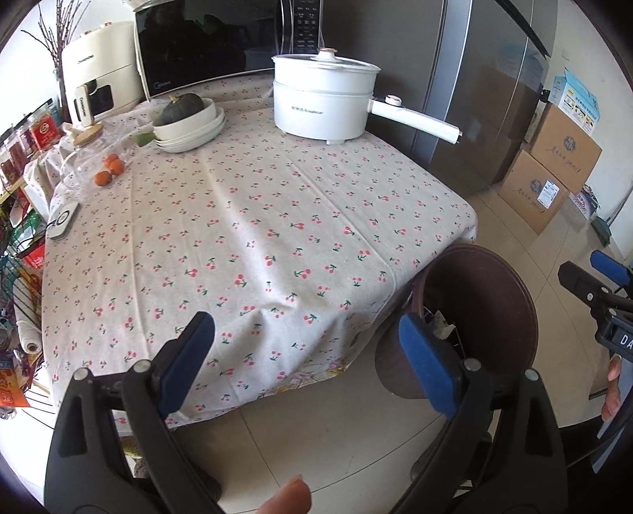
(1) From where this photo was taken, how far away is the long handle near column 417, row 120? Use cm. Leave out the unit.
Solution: 41.4
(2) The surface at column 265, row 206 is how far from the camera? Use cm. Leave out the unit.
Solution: 33.6
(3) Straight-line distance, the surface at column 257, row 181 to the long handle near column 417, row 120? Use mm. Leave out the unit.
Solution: 347
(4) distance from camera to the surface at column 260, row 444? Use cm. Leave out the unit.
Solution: 38.0
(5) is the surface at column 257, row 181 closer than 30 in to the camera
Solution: yes
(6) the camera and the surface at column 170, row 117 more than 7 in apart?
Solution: yes
